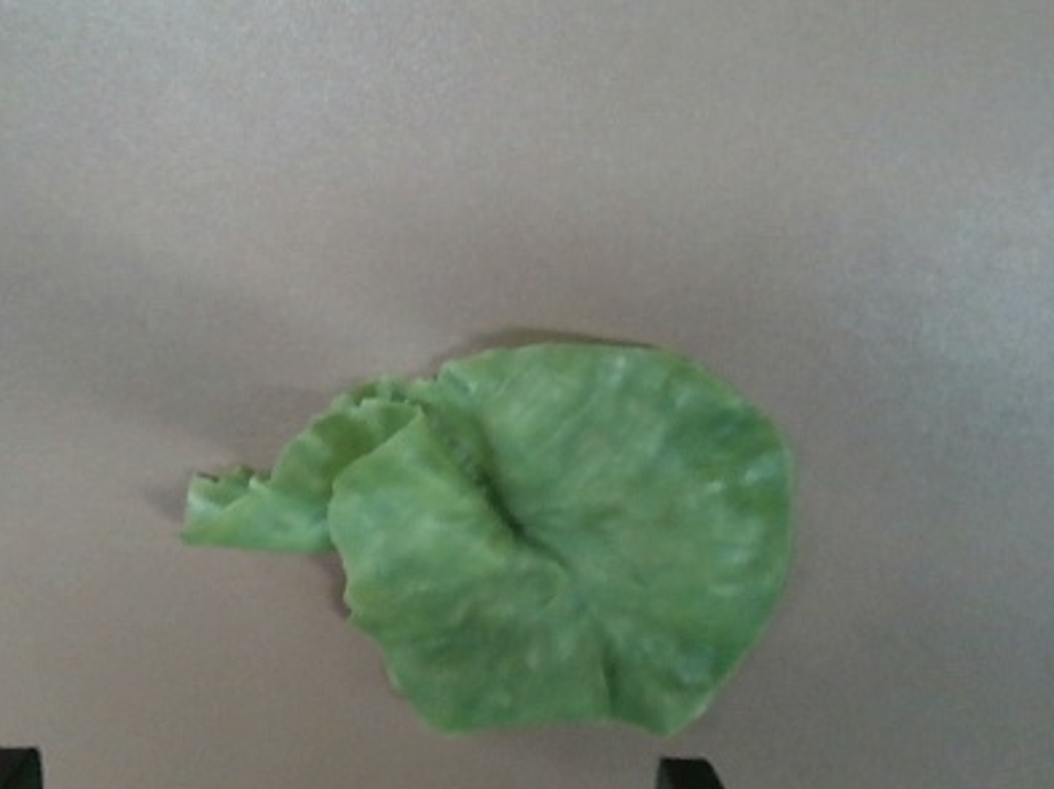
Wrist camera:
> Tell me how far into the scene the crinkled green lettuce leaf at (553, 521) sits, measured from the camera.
I'd say 25.5 cm.
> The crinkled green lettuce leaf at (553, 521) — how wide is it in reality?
9.7 cm, roughly.
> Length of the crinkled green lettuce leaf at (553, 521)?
It measures roughly 14.9 cm.
